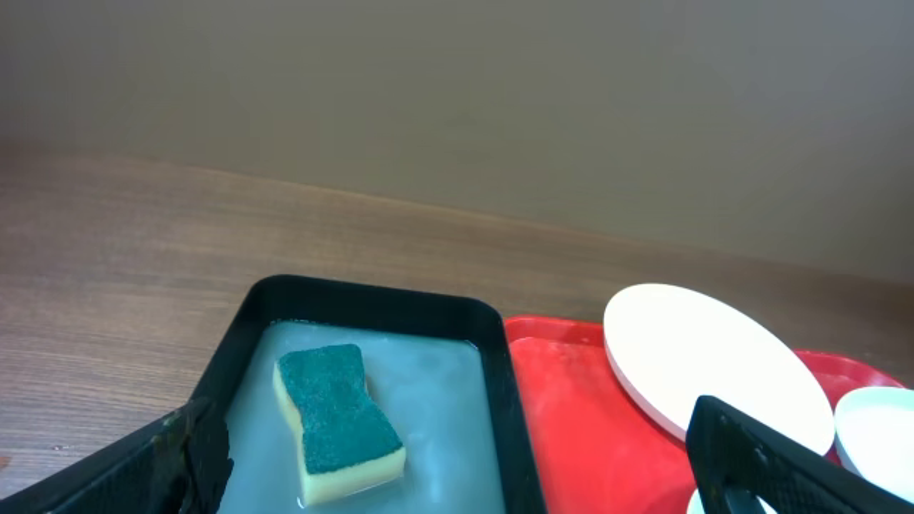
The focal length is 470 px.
Q1. In camera depth, does carrying the sponge to the white plate located at (690, 349) take it farther from the lens or closer to the lens?
A1. Farther.

Q2. In the frame, is the small black-rimmed tray located at (426, 336) right or left of the jaws?
A2. Left.

Q3. Quick question: up or down in the image to get the gripper closer to the sponge?
A3. Down.

Q4. To drag the red tray located at (614, 469) across to the small black-rimmed tray located at (426, 336), does it go up or down in the image?
A4. Up.

Q5. Toward the sponge in the image: is the white plate located at (690, 349) moved up or down?
A5. Down.

